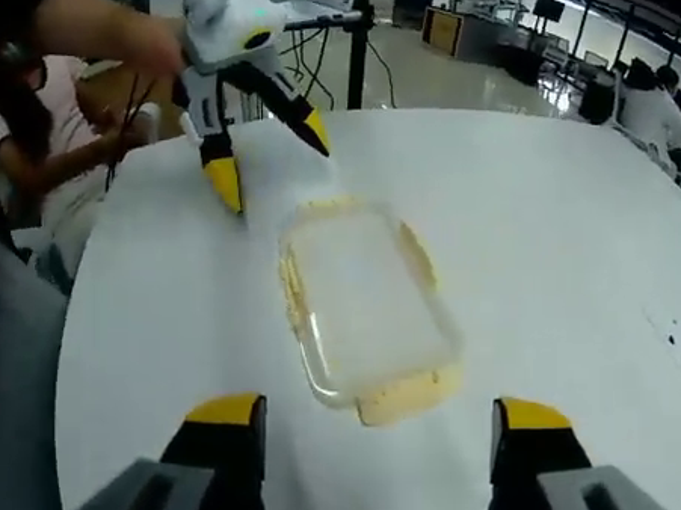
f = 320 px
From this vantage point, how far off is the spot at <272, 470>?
0.16 m
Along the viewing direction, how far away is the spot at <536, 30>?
3.27 m
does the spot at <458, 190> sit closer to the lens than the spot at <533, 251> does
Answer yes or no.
no
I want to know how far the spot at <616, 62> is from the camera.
2.64 m
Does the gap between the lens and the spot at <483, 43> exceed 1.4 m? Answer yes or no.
yes
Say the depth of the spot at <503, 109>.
2.49 m
